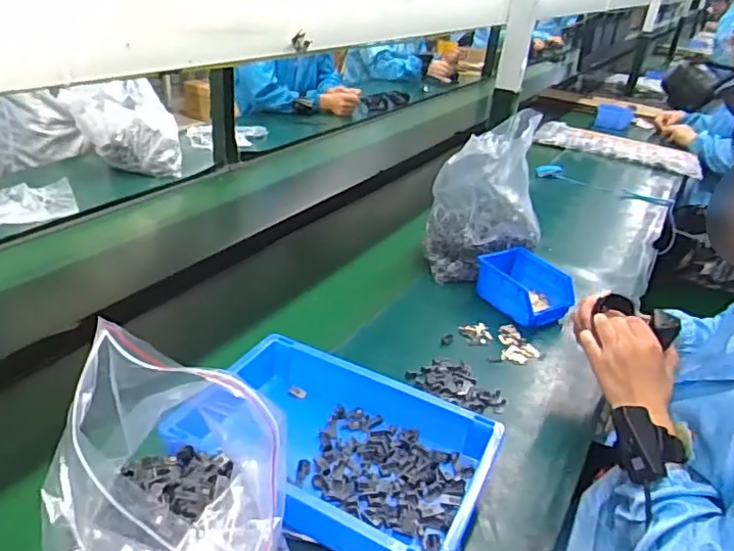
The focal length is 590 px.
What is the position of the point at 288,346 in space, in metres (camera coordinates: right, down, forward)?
(-0.099, 0.089, 0.747)

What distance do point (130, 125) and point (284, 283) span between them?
55.7 centimetres

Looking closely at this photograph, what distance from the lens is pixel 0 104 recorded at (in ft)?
4.93

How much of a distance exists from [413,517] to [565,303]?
21.47 inches

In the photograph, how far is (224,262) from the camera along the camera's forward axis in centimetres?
107.9

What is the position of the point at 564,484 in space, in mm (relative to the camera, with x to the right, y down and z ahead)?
(229, 242, 685)

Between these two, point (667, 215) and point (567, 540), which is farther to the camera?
point (667, 215)

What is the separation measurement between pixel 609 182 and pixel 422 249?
1531 millimetres

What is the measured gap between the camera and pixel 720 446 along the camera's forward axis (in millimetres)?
546

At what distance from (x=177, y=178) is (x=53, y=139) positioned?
419mm

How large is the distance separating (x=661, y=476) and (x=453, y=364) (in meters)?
0.34

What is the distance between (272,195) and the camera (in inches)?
64.50

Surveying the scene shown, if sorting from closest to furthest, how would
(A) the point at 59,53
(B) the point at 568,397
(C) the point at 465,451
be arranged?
(A) the point at 59,53 < (C) the point at 465,451 < (B) the point at 568,397

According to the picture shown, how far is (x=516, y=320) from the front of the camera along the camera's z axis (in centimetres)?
97.4

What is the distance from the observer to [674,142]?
225.4 centimetres

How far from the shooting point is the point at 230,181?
1547 millimetres

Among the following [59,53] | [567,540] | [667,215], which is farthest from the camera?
[667,215]

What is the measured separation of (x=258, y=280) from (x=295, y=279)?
0.341ft

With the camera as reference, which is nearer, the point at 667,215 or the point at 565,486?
the point at 565,486

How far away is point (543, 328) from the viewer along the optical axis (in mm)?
1009

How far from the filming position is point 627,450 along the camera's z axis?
57.6 cm

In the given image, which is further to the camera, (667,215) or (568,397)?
(667,215)

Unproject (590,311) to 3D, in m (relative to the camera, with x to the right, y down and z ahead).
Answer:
(0.279, 0.045, 0.744)
